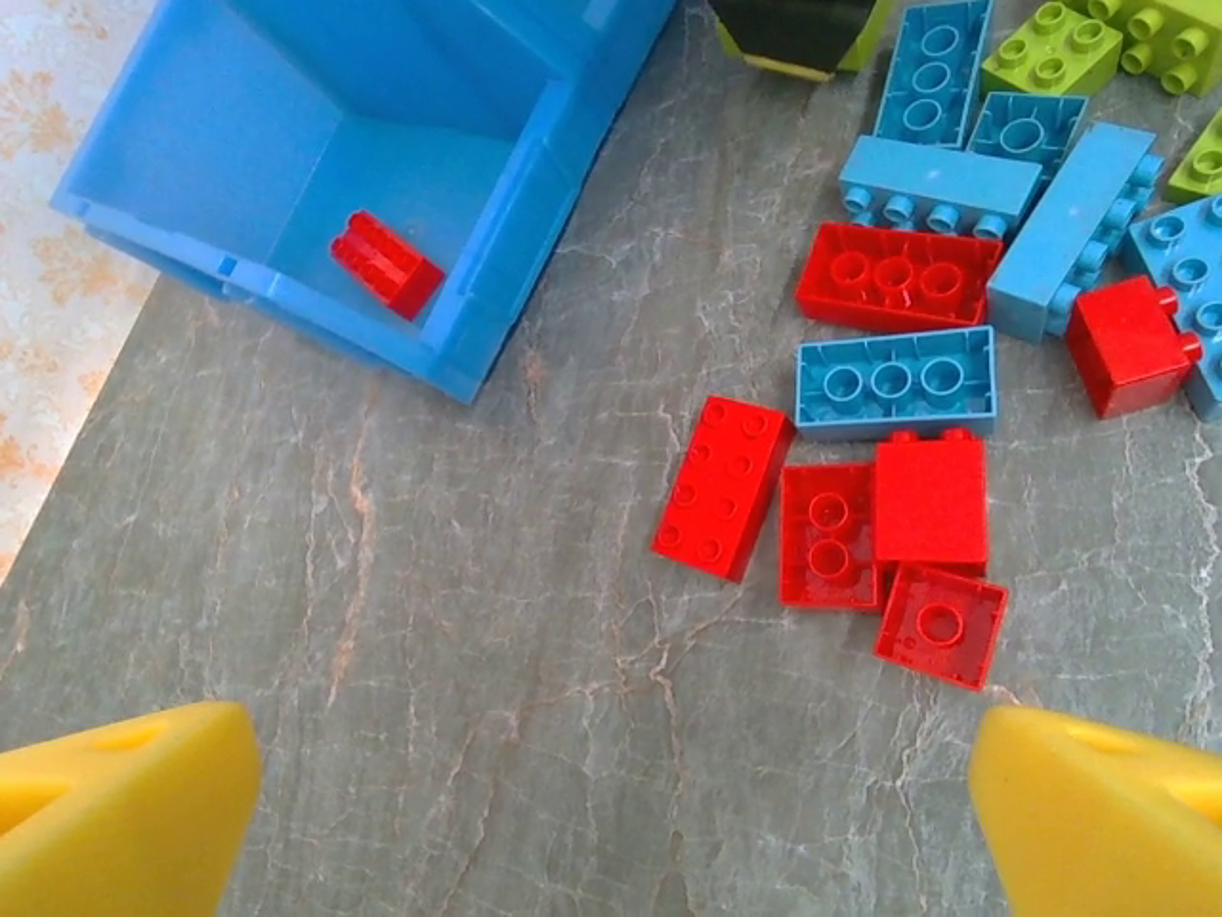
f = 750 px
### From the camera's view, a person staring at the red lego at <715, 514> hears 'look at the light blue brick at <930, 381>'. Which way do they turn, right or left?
right

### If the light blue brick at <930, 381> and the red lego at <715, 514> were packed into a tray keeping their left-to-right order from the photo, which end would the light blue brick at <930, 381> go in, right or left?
right

